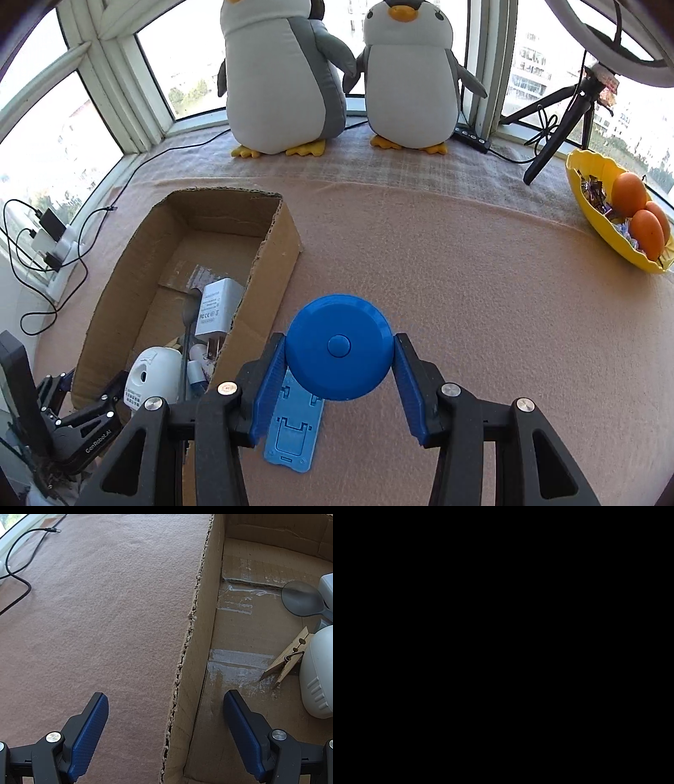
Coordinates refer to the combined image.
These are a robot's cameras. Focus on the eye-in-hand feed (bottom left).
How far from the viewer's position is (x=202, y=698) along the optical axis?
0.128 meters

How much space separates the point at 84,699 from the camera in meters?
0.139

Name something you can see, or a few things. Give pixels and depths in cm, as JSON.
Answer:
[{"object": "cardboard box", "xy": [190, 632], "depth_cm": 8.6}]

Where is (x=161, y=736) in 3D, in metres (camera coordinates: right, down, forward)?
(-0.003, 0.055, 0.123)

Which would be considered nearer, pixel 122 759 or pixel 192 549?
pixel 122 759

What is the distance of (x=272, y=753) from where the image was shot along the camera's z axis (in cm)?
6.7

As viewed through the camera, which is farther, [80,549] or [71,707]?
[80,549]

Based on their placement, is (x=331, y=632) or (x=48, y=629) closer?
(x=331, y=632)

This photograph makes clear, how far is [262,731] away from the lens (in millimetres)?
77

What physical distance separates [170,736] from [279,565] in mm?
200

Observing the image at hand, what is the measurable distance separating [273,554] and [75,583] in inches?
8.70

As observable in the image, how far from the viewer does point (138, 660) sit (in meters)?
0.151

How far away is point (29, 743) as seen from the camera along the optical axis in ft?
0.406

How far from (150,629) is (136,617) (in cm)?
1.8

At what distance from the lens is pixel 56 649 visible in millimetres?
163

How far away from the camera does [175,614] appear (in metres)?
0.168

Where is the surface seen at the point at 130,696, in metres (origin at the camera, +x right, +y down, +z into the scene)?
(-0.024, 0.033, 0.138)

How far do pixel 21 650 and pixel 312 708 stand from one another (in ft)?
0.790
